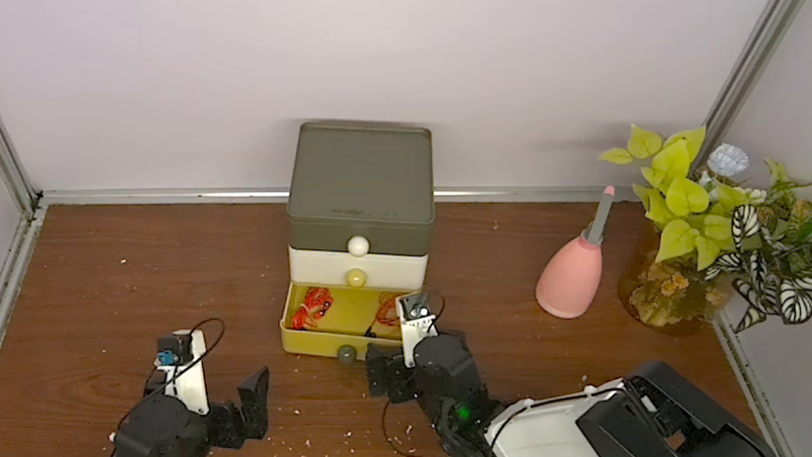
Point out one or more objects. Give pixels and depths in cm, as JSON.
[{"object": "olive green top drawer", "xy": [386, 222], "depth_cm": 92.4}, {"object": "pink vase", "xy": [569, 284], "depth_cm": 103.1}]
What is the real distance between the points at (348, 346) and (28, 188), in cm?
68.0
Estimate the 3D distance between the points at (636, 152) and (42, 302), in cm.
93.6
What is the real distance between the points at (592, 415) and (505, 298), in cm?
55.5
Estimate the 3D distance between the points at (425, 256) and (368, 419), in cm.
24.4
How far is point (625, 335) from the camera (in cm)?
107.0
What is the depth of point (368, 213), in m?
0.929
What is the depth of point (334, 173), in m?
0.970
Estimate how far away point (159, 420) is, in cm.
65.3
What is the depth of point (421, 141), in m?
1.019
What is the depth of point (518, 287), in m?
1.105
